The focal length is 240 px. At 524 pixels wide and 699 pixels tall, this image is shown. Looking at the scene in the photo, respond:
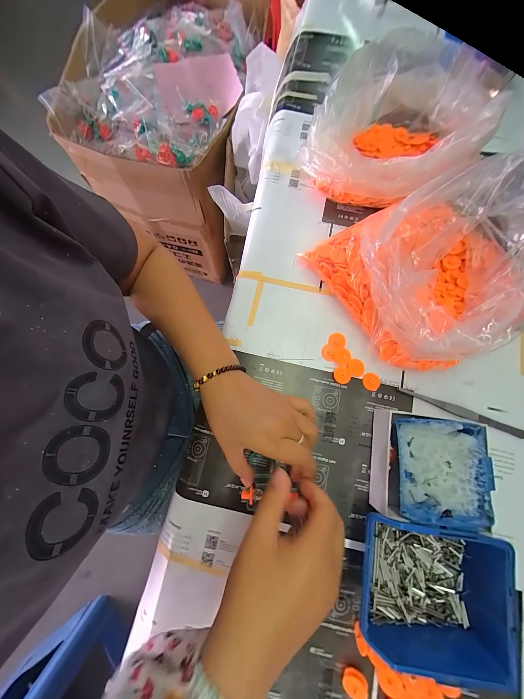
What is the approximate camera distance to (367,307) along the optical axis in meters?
0.302

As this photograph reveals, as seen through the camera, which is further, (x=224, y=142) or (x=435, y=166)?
(x=224, y=142)

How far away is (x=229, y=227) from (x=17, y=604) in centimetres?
61.6

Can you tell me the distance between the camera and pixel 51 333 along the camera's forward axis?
0.513 feet

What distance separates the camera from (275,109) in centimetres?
38.5

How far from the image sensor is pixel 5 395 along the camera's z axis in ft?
0.440

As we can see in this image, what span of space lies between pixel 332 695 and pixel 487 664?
0.150 metres

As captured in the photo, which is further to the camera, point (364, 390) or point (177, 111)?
point (177, 111)

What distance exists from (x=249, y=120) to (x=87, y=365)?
0.588 m

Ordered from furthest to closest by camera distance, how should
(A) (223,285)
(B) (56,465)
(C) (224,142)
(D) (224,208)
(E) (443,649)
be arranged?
(A) (223,285)
(C) (224,142)
(D) (224,208)
(E) (443,649)
(B) (56,465)

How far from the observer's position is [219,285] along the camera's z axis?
1089mm

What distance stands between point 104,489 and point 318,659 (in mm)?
290

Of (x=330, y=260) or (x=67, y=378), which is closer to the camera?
(x=67, y=378)

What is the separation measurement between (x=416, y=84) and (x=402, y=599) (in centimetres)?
61.4

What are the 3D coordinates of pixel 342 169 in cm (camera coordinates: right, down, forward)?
(9.9, -22.0, 29.8)

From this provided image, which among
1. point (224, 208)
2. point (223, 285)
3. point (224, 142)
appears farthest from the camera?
point (223, 285)

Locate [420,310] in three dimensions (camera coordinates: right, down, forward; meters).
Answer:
(0.159, -0.039, 0.244)

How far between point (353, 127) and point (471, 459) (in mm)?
456

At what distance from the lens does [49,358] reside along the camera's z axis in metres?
0.154

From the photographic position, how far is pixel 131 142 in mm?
643

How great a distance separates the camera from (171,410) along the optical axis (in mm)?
352

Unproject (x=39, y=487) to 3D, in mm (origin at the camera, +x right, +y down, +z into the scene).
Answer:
(-135, 84, 148)

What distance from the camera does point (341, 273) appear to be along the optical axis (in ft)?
0.999
